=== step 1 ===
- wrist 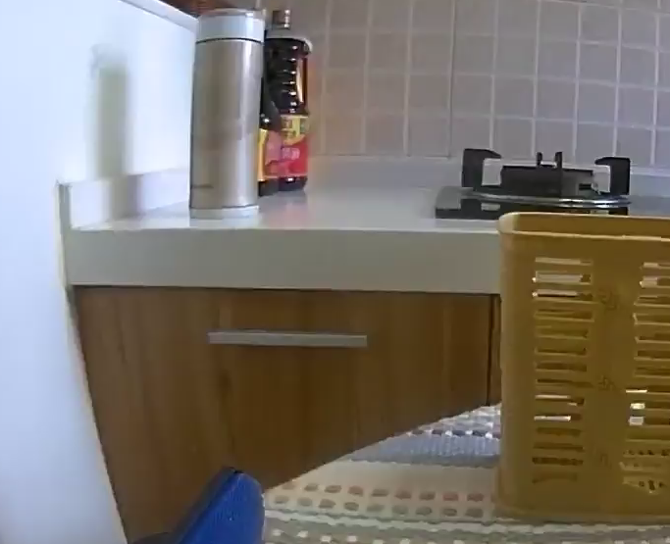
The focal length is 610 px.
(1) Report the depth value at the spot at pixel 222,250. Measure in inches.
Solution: 20 inches
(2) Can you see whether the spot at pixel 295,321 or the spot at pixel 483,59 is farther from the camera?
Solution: the spot at pixel 483,59
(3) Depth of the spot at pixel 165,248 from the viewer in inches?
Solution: 20 inches
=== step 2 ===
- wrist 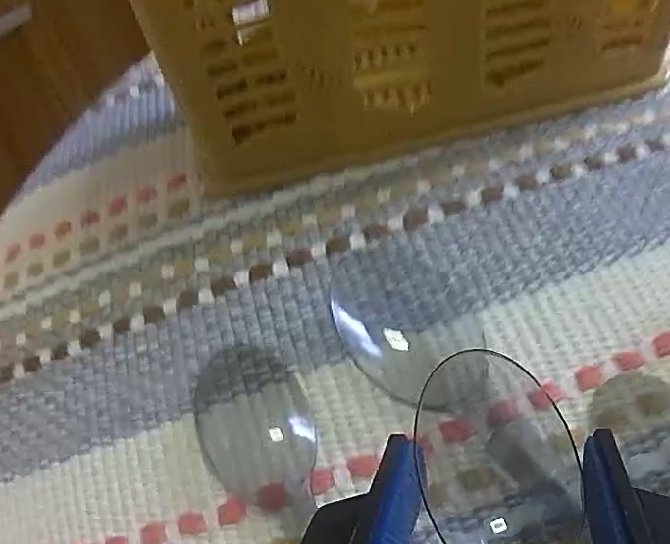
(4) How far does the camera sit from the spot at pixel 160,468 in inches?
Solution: 6 inches
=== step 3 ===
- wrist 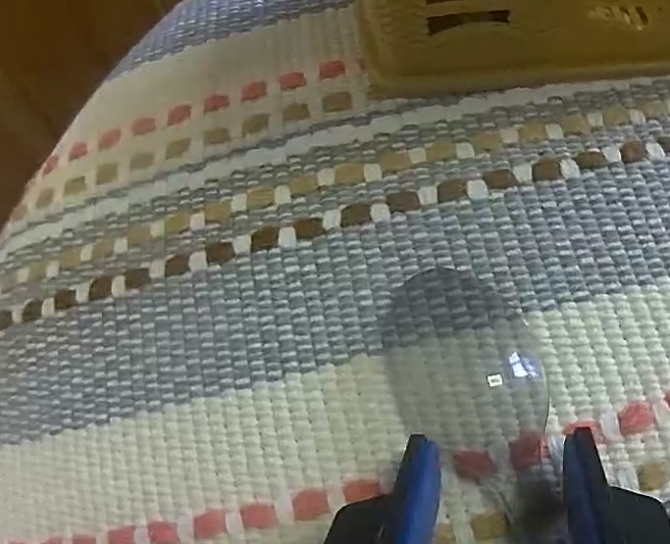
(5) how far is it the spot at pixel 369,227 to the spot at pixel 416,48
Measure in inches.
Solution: 2 inches
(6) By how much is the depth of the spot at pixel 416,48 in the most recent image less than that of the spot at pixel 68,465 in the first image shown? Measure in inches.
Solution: 14 inches
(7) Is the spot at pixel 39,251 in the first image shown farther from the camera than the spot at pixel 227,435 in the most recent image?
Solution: yep
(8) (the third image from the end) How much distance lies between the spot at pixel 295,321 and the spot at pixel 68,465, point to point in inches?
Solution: 11 inches
